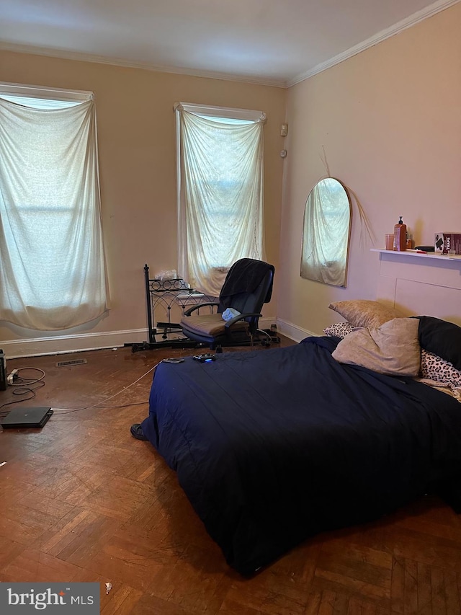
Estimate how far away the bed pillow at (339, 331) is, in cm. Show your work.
Edges: (327, 336), (350, 324)
Physical span ≈ 19.3 cm
Apparent span = √((350 − 327)² + (336 − 324)²) = 26 px
Focal length ≈ 420 px
Distance = focal length × physical span / apparent span = 420 × 19.3 / 26 = 311.8 cm
